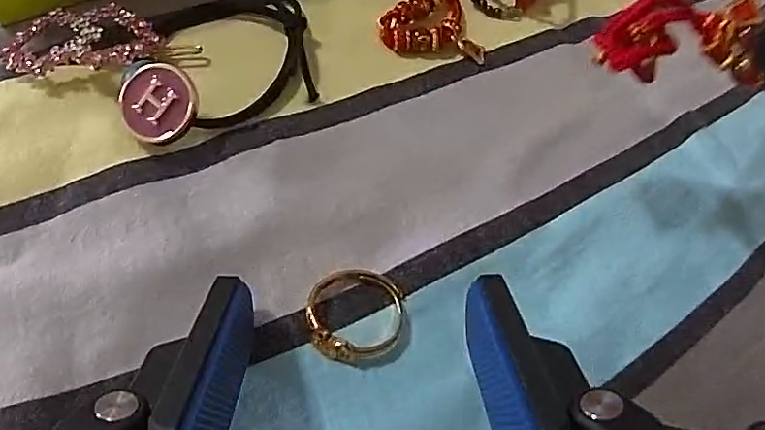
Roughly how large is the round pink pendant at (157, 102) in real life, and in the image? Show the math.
Actual size ≈ 2.1 cm
Edge pixels: (157, 62), (157, 145)
Size in pixels = 145 - 62 = 83 px
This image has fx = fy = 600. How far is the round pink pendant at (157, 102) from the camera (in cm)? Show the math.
Depth = focal length · actual size / size in pixels = 600 · 2.1 / 83 = 15.2 cm
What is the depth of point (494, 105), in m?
0.176
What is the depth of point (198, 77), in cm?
16.6
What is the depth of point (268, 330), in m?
0.125
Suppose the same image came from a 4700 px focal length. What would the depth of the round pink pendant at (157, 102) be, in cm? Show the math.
Depth = focal length · actual size / size in pixels = 4700 · 2.1 / 83 = 118.9 cm
